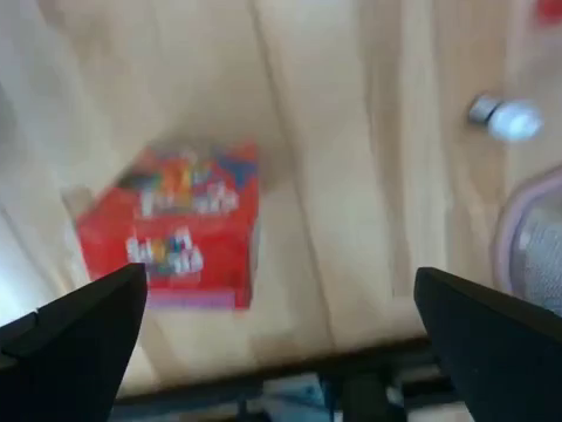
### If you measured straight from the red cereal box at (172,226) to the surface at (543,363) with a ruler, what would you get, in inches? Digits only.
4.6

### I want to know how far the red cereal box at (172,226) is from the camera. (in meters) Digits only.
0.145

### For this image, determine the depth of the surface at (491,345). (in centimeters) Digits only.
8.2

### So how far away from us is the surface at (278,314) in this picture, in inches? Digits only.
12.3

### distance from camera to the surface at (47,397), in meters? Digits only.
0.060

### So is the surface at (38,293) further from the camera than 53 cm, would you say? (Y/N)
N

